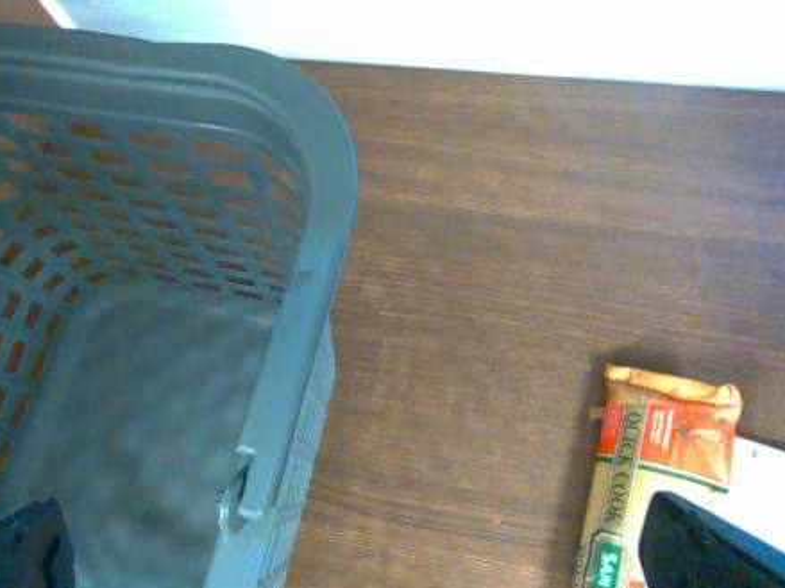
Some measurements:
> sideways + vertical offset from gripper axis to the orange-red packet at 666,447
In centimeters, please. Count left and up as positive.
[-21.0, -17.8]
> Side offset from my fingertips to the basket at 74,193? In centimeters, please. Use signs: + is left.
+17.9
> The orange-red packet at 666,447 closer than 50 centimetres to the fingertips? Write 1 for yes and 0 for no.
1
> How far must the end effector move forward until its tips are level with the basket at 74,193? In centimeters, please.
29.0
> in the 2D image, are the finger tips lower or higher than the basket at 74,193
lower
